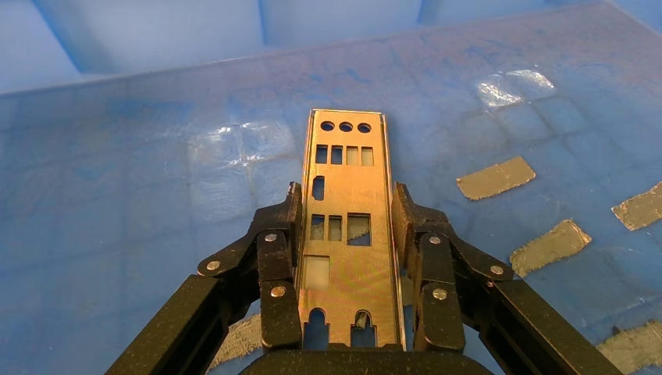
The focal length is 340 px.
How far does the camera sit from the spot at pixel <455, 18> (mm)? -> 287 mm.
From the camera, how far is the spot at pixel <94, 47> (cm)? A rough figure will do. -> Around 23 cm.
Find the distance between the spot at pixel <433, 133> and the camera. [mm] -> 219 mm from the camera.
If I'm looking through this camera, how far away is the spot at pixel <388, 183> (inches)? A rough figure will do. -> The camera is 7 in from the spot at pixel <388, 183>.
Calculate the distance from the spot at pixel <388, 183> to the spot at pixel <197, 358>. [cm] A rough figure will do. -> Around 13 cm, point to point.
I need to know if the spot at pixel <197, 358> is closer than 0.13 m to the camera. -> Yes
